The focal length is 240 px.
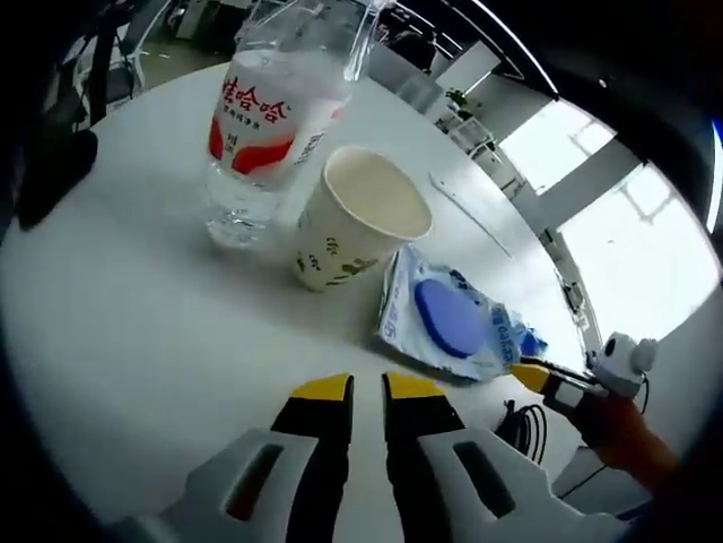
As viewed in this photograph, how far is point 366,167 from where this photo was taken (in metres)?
0.14

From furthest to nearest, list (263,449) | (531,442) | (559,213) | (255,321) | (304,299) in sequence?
(559,213) → (531,442) → (304,299) → (255,321) → (263,449)

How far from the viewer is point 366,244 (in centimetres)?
11.2

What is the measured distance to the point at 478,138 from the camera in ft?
8.65

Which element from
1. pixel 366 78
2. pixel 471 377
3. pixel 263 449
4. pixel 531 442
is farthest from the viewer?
pixel 366 78

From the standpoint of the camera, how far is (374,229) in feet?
0.33

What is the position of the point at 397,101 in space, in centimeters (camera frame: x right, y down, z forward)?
(9.3, -55.9, 65.0)

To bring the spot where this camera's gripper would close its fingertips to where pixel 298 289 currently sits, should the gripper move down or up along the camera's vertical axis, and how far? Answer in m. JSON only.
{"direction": "up", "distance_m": 0.037}

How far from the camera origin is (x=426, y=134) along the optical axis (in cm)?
61.0

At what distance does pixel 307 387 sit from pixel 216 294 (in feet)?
0.25

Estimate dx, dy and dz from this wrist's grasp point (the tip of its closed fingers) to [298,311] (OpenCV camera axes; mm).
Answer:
(-42, -23, 23)

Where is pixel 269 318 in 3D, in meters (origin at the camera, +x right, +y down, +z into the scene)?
(-0.060, 0.030, 0.133)

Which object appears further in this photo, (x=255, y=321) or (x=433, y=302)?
(x=433, y=302)

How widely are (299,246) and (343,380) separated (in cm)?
7.9

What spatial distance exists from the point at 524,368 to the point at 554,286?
973 millimetres

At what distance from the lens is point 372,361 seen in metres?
0.16

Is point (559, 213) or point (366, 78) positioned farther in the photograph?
point (559, 213)

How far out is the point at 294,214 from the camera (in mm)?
182

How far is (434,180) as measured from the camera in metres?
0.42

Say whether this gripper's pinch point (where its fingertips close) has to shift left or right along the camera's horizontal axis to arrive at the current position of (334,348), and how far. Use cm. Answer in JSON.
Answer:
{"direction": "left", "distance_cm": 2.0}

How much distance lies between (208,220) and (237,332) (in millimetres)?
73

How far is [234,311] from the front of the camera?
121mm

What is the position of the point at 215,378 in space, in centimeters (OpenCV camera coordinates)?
(-8.1, 5.7, 9.7)

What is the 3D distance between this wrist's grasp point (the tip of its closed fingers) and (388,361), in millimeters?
51

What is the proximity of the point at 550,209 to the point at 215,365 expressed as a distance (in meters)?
3.35

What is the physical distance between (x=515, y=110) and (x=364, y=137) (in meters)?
5.13

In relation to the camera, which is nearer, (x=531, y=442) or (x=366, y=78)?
(x=531, y=442)
